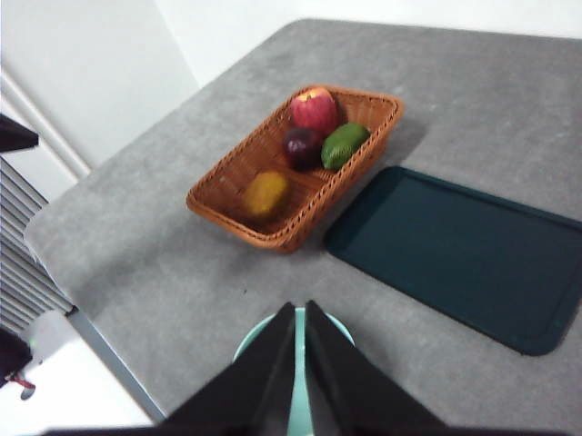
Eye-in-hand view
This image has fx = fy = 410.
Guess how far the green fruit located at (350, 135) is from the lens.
55.1 centimetres
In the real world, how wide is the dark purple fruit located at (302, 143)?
5.3 centimetres
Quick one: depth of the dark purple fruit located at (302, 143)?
56.7 centimetres
